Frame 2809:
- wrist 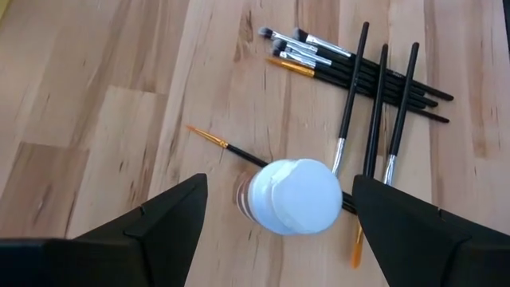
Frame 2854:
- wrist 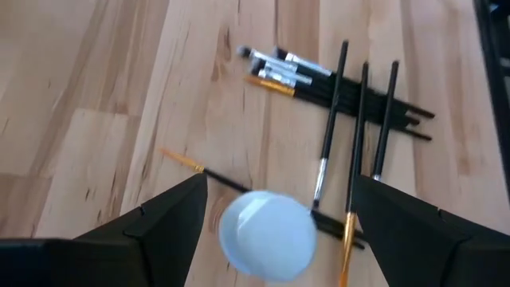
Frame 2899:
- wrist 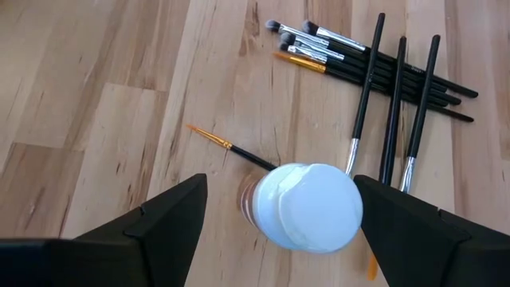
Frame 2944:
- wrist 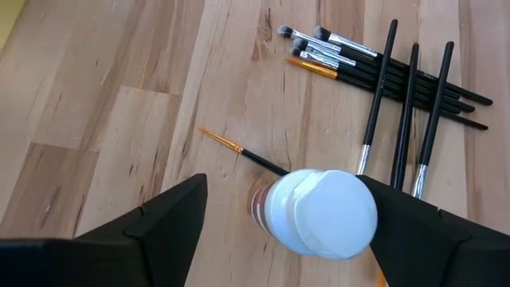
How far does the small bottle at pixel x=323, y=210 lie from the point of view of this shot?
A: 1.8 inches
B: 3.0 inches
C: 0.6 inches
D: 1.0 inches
B
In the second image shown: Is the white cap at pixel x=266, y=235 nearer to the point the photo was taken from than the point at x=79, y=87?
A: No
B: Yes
B
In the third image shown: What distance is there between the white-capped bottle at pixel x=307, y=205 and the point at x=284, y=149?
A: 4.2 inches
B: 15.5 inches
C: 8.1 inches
A
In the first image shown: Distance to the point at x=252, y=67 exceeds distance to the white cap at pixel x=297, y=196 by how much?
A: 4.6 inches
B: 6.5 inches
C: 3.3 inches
A
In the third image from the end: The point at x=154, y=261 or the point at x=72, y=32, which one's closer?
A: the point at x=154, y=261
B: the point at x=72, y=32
A
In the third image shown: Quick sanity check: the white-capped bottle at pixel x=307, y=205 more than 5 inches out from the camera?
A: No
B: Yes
A
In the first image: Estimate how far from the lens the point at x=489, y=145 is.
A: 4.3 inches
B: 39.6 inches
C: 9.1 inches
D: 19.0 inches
C
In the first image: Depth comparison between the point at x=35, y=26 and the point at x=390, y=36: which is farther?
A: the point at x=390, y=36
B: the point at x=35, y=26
A
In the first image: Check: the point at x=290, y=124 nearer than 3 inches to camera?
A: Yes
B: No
B
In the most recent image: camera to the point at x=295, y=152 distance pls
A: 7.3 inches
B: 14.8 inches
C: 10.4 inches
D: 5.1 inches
A
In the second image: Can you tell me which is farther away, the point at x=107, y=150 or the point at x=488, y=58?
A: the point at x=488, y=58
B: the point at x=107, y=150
A
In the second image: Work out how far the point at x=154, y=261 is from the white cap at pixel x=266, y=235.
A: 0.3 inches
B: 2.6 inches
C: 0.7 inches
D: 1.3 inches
D
